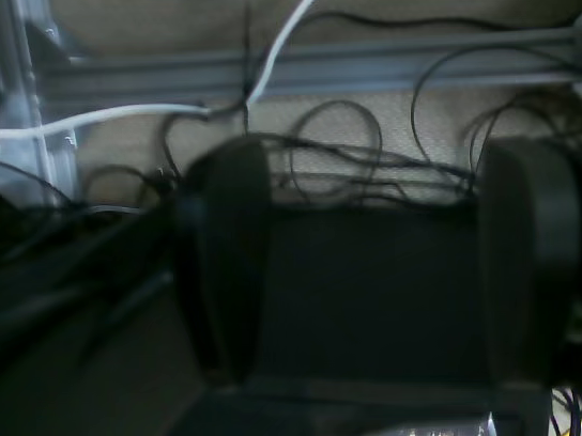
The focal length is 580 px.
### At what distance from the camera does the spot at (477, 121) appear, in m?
0.736 m

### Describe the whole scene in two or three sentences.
Two dark, out-of-focus gripper fingers stand at the left and right of a large black area in the lower half. Behind them, thin black cables loop and tangle in front of a beige-grey surface, and a white cable crosses the upper left. Greyish metal rails run across the top and down the left side, and the lighting is dim.

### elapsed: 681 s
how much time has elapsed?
681 s

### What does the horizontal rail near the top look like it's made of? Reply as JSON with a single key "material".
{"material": "metal, probably aluminium"}

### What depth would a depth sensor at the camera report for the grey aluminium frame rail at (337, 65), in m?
0.747 m

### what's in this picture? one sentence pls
A dim, blurry close-up of a dark gripper in front of grey metal rails, with loose black cables and a white cable behind it.

